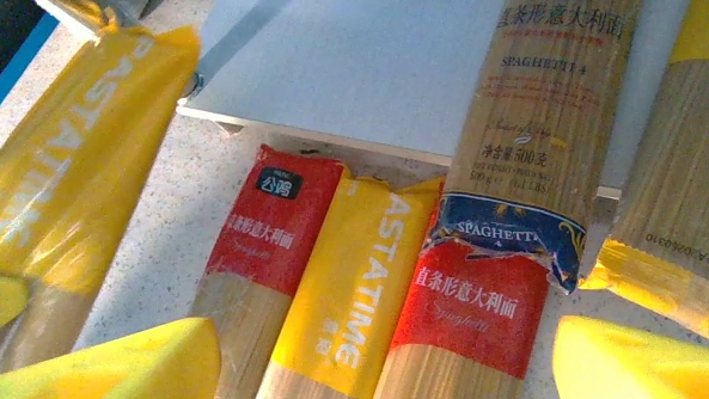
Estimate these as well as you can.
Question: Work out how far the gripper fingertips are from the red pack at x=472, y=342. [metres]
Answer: about 0.199 m

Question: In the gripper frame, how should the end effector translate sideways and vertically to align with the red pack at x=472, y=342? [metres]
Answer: right by 0.053 m / down by 0.140 m

